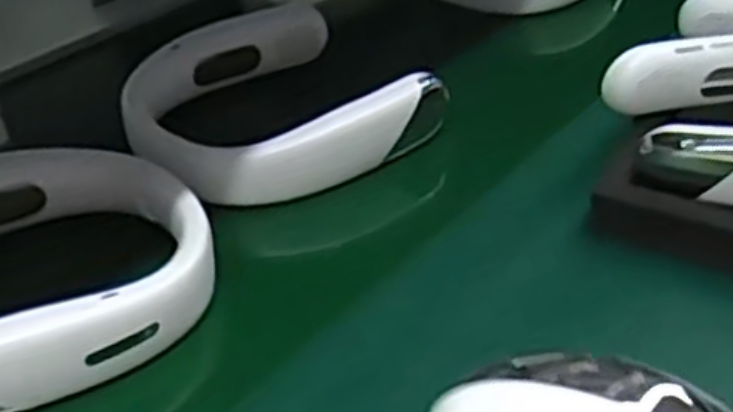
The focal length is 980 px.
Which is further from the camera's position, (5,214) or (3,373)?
(5,214)

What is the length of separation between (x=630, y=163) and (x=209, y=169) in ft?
0.958

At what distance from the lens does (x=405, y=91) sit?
68.9 centimetres

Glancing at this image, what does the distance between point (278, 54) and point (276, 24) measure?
0.080ft

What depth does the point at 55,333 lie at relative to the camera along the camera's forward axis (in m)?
0.514

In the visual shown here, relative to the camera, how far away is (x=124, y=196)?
64.1cm

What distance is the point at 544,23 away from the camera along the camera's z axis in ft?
3.035

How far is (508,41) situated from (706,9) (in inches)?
9.37

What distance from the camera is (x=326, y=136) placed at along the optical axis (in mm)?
677

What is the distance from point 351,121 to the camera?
0.686 meters

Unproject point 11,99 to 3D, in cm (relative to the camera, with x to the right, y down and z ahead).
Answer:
(-60.1, -18.2, 173.0)

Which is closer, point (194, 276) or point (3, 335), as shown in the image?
point (3, 335)

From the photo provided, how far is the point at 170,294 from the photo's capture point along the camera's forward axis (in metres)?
0.547

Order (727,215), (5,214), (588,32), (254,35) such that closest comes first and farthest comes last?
(727,215) → (5,214) → (254,35) → (588,32)

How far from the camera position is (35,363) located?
0.509 m

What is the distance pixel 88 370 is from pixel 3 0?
1.381 metres

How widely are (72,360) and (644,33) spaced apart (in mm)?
904

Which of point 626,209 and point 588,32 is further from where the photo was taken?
point 588,32

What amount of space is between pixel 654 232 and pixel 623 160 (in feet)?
0.169

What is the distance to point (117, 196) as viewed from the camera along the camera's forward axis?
25.23 inches

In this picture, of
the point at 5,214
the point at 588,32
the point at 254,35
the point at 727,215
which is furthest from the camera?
the point at 588,32

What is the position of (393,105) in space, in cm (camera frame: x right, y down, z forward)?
(1.9, -7.1, 68.7)

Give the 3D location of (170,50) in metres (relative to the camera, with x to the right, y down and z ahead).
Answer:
(-0.145, -0.117, 0.749)
